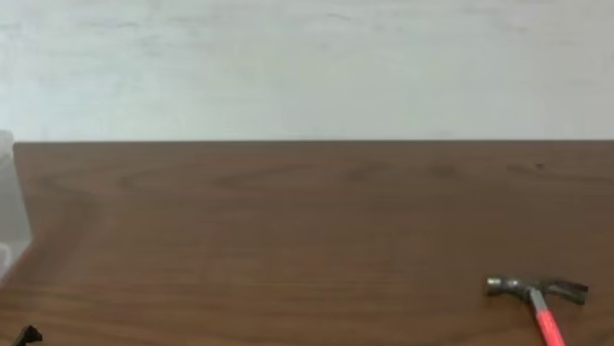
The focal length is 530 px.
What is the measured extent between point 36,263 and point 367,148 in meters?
0.356

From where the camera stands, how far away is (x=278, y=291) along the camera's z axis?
383mm

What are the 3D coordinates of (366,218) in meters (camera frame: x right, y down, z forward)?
(0.053, 0.041, 0.471)

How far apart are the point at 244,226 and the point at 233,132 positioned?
0.194 m

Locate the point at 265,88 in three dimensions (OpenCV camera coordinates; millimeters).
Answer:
(-47, -95, 602)

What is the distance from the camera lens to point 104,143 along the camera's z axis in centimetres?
64.5

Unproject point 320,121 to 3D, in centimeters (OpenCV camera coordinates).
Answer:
(1.6, -5.9, 61.6)

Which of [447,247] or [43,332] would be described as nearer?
[43,332]

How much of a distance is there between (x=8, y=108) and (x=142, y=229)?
30.2 centimetres

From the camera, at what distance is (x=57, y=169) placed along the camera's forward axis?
1.910 feet

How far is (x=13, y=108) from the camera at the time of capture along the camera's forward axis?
2.072 feet

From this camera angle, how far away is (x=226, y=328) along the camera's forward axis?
34.9 centimetres

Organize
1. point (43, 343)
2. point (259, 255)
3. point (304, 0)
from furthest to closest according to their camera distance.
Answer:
point (304, 0) > point (259, 255) > point (43, 343)

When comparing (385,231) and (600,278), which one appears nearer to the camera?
(600,278)

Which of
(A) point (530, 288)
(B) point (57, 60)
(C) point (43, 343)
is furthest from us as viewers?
(B) point (57, 60)

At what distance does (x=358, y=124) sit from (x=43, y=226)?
0.349 meters

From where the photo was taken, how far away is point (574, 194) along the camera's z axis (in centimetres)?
49.4

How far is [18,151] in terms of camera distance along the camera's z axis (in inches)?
24.94

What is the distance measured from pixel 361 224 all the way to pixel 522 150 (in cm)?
23.8

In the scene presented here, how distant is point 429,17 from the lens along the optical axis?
0.556 metres

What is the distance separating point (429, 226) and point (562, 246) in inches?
4.14

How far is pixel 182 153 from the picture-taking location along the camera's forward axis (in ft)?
2.003

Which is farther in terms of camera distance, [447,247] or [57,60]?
[57,60]
